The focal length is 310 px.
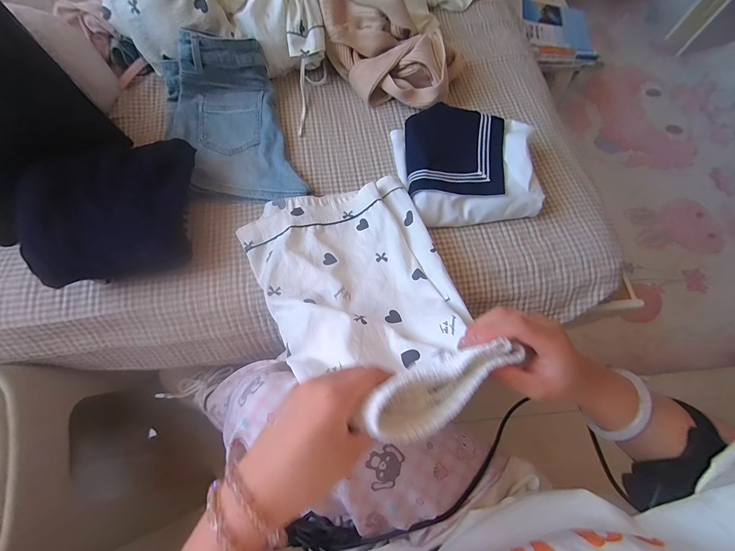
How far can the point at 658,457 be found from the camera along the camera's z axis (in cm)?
28.5

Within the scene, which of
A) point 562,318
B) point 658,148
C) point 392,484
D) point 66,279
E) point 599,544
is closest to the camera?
point 599,544

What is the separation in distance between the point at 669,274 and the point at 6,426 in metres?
1.512

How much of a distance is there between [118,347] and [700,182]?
1541 mm

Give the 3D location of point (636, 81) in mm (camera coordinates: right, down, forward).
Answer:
(962, -696, 1109)

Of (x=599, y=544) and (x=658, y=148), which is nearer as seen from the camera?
(x=599, y=544)

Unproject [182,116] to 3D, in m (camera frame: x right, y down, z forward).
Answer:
(-0.334, -0.288, 0.561)

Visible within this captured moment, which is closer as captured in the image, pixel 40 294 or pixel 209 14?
pixel 40 294

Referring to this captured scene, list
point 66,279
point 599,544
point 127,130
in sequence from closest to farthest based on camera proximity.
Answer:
point 599,544 < point 66,279 < point 127,130

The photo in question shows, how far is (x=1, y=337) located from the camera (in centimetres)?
46.5

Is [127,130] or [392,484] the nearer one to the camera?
[392,484]

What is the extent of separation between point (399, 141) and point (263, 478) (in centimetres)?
54.1

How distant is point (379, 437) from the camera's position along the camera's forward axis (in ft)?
0.668

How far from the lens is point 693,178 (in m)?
0.950

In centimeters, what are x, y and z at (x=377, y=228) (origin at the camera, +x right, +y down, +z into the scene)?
(1.6, -7.5, 49.8)

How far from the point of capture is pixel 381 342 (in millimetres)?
363

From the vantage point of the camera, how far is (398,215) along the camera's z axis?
0.510m

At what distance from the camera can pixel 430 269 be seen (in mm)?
447

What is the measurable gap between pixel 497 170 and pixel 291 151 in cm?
36.8

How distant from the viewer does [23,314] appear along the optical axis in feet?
1.490

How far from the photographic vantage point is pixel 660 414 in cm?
29.1

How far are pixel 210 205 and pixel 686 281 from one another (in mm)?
1273

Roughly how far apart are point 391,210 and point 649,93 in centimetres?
121.3
